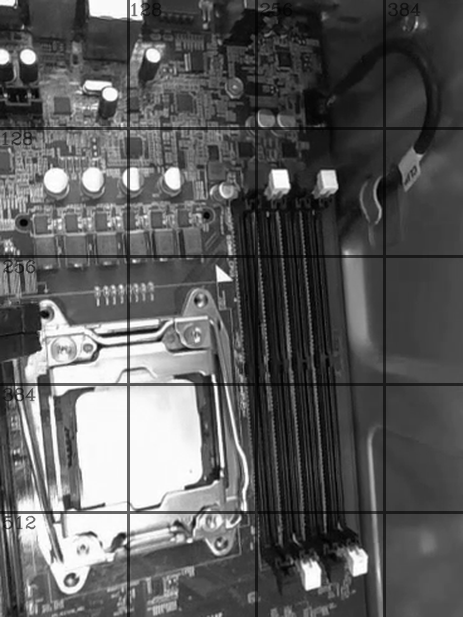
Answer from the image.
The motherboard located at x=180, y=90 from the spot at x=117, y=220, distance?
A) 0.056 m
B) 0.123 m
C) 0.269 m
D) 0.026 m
A
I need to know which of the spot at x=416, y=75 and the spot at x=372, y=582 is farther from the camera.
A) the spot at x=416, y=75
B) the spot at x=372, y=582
B
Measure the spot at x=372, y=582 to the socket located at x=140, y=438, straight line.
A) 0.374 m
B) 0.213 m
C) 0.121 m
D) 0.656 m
C
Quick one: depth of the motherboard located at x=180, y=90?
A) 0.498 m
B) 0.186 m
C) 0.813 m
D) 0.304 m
B
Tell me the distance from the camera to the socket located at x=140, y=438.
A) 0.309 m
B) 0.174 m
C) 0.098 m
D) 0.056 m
B
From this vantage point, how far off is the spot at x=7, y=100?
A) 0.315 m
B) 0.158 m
B
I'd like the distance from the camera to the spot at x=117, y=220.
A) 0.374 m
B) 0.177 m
B
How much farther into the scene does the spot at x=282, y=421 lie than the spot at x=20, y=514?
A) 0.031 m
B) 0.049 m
A
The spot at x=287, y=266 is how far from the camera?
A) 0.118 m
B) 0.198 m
B
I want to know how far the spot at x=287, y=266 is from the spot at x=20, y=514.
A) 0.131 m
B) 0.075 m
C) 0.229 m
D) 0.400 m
A
